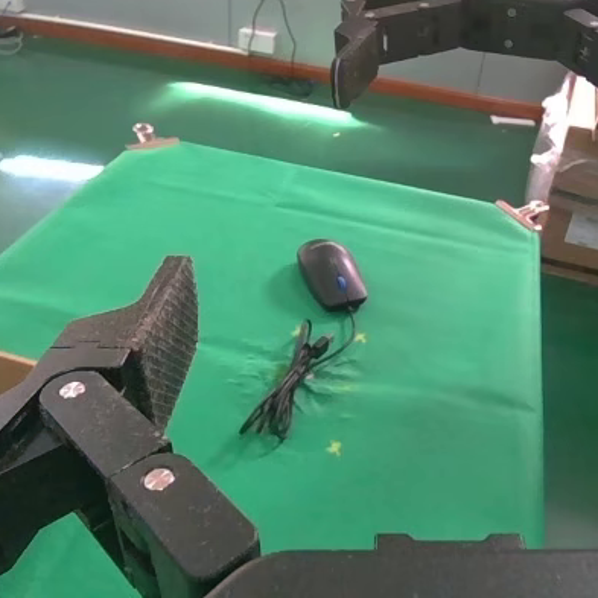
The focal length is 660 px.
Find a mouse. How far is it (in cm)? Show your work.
Location: (329, 270)
Edges: (309, 287), (356, 263)
Span in pixels = √((356 - 309)² + (287 - 263)²) = 53 px
Real span ≈ 5.7 cm
Distance from the camera = focal length · real span / span in pixels = 660 · 5.7 / 53 = 71.0 cm
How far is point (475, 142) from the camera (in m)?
2.729
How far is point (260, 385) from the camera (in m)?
0.598
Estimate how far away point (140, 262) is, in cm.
73.7
